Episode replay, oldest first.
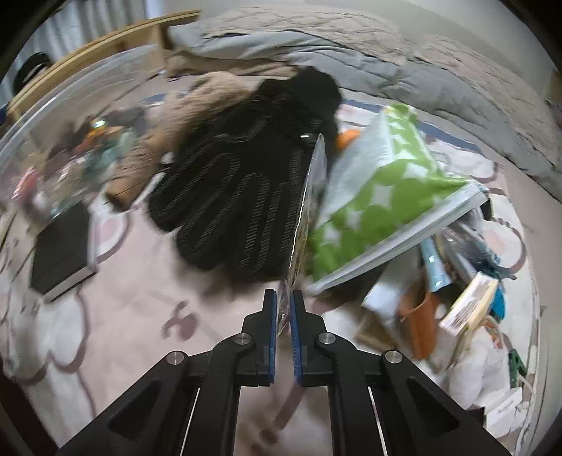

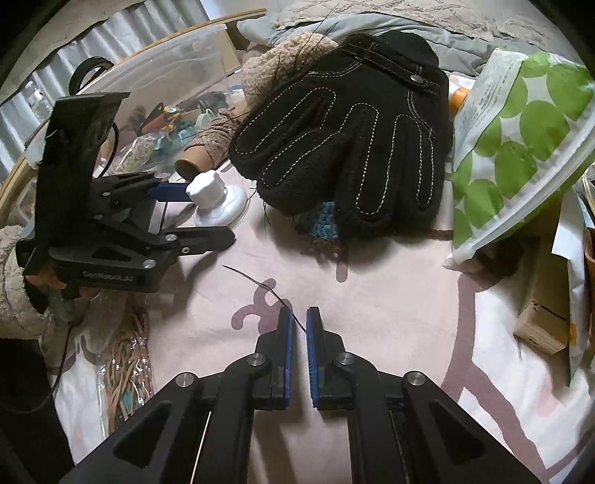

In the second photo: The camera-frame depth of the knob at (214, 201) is 16.5 cm.
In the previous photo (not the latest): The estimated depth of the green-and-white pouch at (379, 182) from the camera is 11.3 cm.
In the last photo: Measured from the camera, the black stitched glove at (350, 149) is 11.4 cm away.
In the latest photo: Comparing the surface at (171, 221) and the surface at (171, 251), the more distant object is the surface at (171, 221).
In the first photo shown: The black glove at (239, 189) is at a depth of 16.4 cm.
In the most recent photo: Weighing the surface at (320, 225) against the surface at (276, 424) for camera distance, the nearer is the surface at (276, 424).
